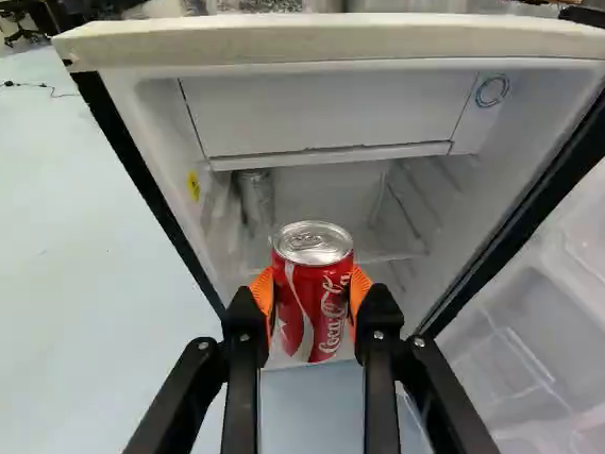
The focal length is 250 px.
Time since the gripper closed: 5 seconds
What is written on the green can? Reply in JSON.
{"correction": "The can is red, not green", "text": "Coca-Cola"}
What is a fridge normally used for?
Keeping food and drinks cold
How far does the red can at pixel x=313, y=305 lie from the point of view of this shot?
17.4 cm
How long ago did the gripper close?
The gripper closed 5 seconds ago.
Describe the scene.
A gripper with black arms and orange fingertips holds a red Coca-Cola can in front of an open mini fridge. The fridge has a white interior with a compartment at the top, and its door is open on the right. A pale floor is visible on the left.
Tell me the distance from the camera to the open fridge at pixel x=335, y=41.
17.9 cm
